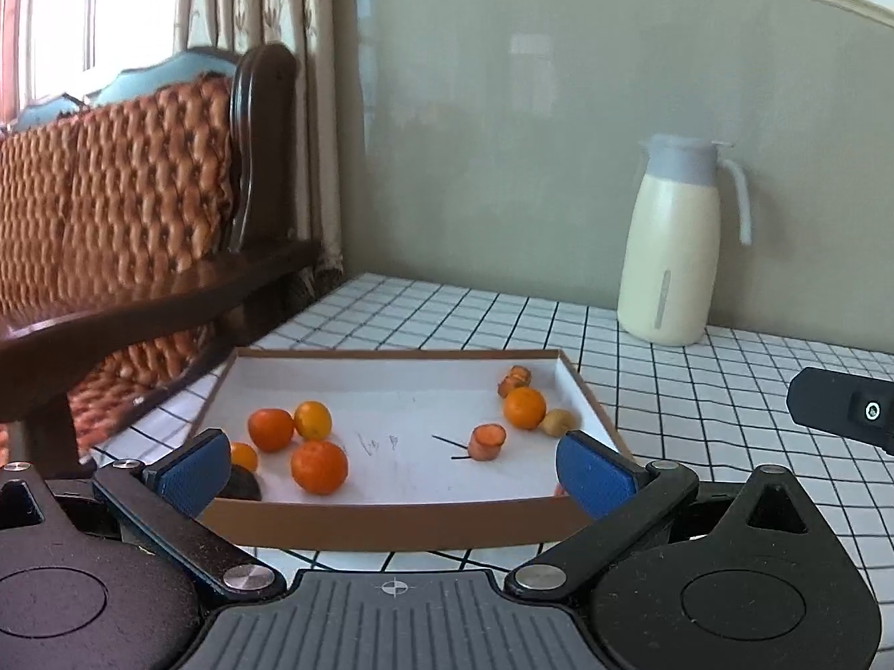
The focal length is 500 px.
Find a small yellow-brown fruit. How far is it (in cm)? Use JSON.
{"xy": [556, 420], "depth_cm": 41.2}
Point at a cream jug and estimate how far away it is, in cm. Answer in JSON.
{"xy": [674, 234], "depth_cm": 54.1}
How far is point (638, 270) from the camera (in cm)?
58.9
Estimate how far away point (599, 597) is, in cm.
5.4
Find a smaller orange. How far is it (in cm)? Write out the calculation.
Pixel: (522, 408)
Edge pixels: (512, 424), (537, 390)
Apparent size = √((537 - 512)² + (424 - 390)²) = 42 px
Real size ≈ 3.8 cm
Distance from the camera = focal length · real size / apparent size = 500 · 3.8 / 42 = 45.2 cm
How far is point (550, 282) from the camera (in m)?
0.763
